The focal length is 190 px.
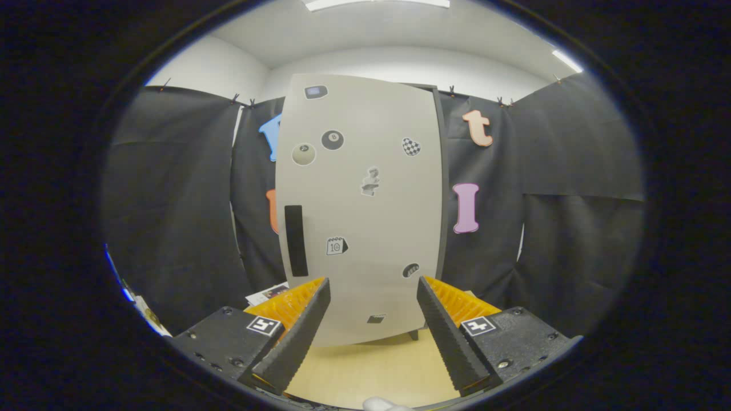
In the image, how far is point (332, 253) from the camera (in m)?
0.31

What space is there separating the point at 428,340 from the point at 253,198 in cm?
114.7

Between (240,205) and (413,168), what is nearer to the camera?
(413,168)

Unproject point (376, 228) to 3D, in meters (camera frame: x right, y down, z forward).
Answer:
(0.010, 0.032, 0.339)

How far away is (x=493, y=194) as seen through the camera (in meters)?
0.90

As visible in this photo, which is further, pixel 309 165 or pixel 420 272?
pixel 420 272

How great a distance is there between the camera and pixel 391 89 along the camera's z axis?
31.8 centimetres

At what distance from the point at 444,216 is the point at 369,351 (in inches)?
21.87

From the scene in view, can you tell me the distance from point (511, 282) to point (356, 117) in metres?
1.41

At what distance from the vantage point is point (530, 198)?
2.673ft

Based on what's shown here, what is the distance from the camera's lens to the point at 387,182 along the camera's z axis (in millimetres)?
338

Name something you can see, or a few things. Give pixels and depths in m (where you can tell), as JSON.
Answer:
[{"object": "black cloth wall", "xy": [171, 217]}, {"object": "shoe cabinet", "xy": [360, 205], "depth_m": 0.323}, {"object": "long black handle", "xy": [296, 240]}, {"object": "wooden floor", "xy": [370, 365]}]

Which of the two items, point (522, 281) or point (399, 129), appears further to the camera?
point (522, 281)

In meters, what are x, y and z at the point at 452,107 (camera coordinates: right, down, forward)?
(0.474, -0.712, 0.852)

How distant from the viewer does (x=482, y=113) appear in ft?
2.75

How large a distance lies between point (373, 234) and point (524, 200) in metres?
1.10

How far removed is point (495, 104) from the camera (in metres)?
0.82

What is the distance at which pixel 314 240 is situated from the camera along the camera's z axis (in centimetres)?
29.8
